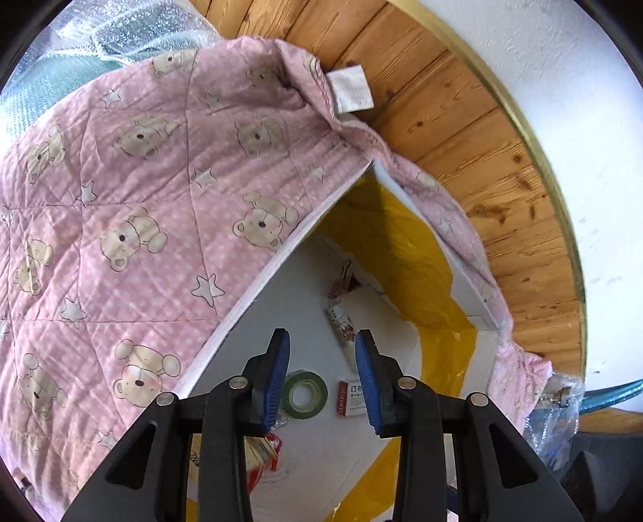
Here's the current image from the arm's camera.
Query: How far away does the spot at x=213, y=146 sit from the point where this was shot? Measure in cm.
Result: Around 21.9 centimetres.
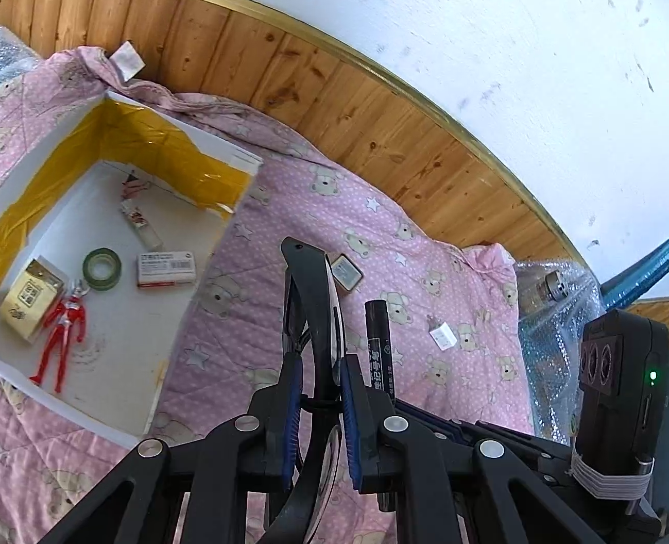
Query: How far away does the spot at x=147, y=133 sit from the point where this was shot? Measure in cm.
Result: Around 29.8 centimetres.
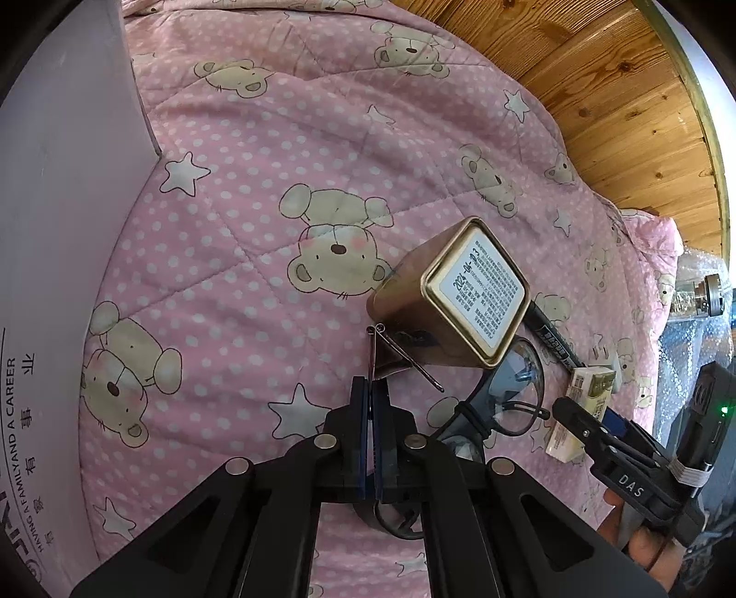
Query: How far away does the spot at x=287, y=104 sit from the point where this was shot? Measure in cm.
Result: Around 11.8 centimetres.
